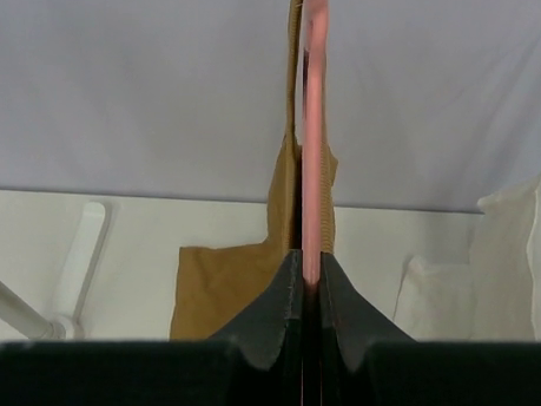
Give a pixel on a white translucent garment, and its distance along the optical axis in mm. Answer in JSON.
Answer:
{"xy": [512, 256], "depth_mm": 382}

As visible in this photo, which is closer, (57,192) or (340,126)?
(340,126)

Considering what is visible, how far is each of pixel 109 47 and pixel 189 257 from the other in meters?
0.27

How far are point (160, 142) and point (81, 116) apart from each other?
8.9 cm

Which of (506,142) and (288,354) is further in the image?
(506,142)

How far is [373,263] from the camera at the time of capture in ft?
1.98

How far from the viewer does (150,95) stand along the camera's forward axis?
1.640 feet

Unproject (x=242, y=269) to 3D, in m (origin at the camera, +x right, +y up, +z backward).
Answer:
(-0.035, -0.086, -0.600)

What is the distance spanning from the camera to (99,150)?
0.59 meters

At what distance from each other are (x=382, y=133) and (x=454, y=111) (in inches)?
3.24

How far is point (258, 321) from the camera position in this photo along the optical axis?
90 millimetres

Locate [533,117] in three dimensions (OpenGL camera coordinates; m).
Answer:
(0.284, 0.093, -0.472)

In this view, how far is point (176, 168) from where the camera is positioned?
612 millimetres

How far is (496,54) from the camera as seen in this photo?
16.11 inches

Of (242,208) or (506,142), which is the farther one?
(242,208)

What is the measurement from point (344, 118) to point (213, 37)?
0.16 m

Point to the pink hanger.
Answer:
(314, 91)

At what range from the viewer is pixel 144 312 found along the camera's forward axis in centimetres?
58.1

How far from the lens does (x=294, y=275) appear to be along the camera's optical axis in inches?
4.66
